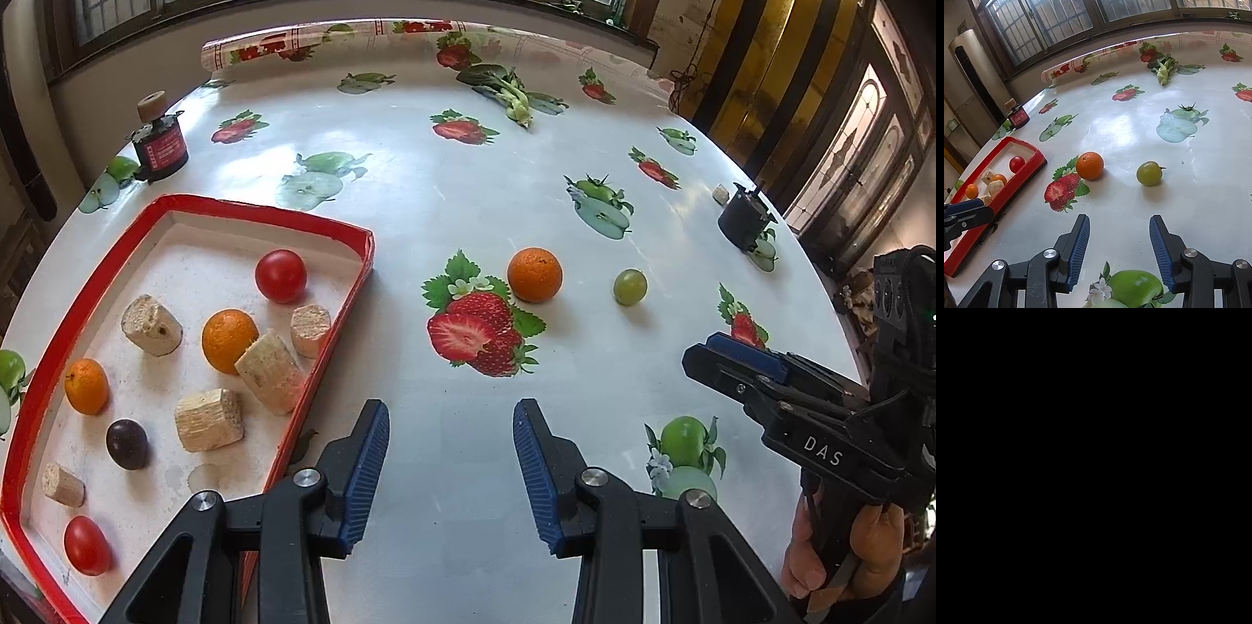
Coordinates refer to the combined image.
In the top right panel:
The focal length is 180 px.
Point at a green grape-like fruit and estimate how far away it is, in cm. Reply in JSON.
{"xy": [1149, 173], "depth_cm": 18.7}
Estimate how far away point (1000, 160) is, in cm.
37.5
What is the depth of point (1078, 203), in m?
0.215
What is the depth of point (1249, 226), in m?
0.130
